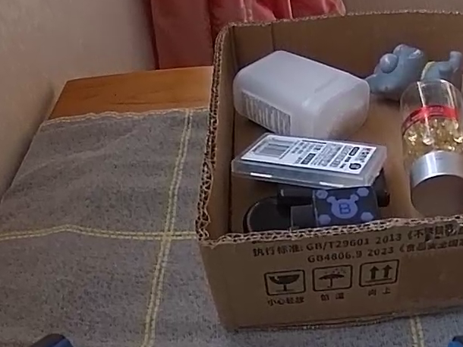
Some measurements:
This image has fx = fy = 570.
Input: From the middle of the image, which direction, left or right, should a sideways sweep go so that it meets the cardboard box at (x=407, y=263) on its way to the border?
A: left B: right
Output: B
Input: To set a sponge in the same half of the image as the part of the cardboard box at (x=407, y=263), should the robot put it in the left or right half?
A: right B: left
Output: A
